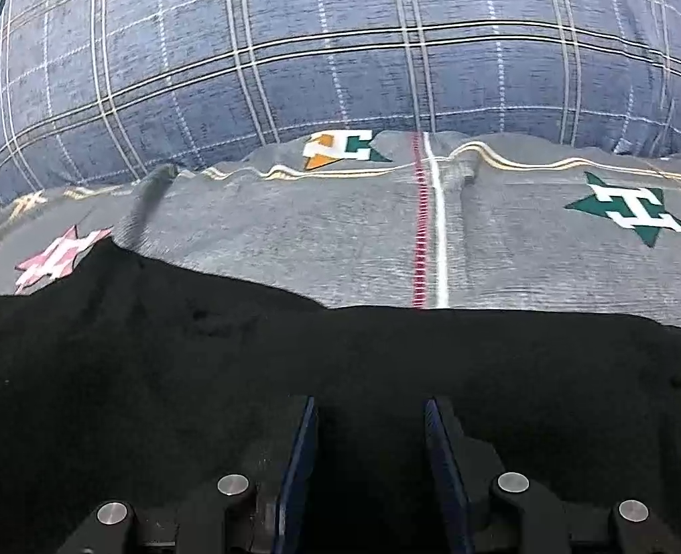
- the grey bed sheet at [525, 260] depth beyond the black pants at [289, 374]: 0.058 m
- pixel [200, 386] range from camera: 0.141 m
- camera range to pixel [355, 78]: 0.354 m
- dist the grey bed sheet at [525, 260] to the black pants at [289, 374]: 0.132 m
